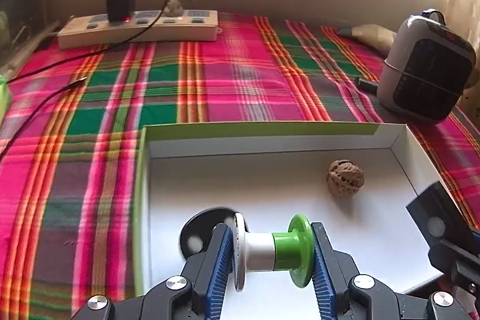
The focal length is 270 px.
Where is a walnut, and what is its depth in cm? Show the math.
Location: (344, 175)
Opposite edges: (343, 159), (346, 195)
Span in the image = √((346 - 343)² + (195 - 159)²) = 36 px
Real span ≈ 2.8 cm
Distance = focal length × real span / span in the image = 270 × 2.8 / 36 = 21.0 cm
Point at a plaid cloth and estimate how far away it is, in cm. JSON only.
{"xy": [41, 240], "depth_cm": 13.4}
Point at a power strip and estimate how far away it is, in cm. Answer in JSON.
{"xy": [196, 24], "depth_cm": 33.3}
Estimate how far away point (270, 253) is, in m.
0.100
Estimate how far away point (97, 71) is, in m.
0.267
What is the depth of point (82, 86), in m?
0.242
